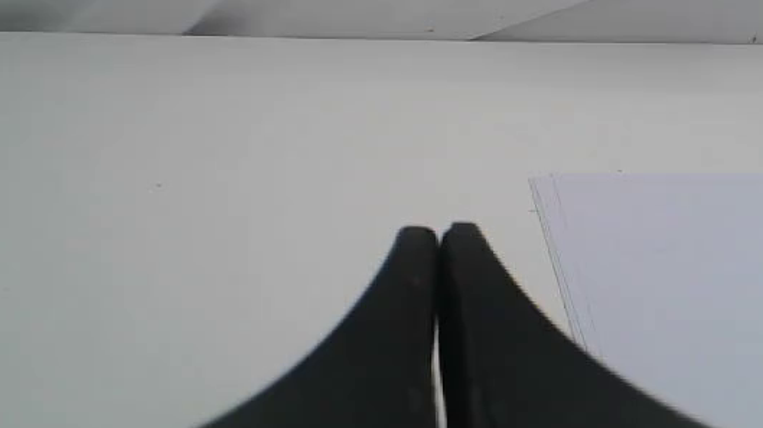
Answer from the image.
Operator: How far does the hand have to reach forward to get level with the paper at 739,294 in centimeters? Leave out the unit.
Robot: 24.4
Operator: The gripper must shift which way to line up with the paper at 739,294, left or right?
Robot: right
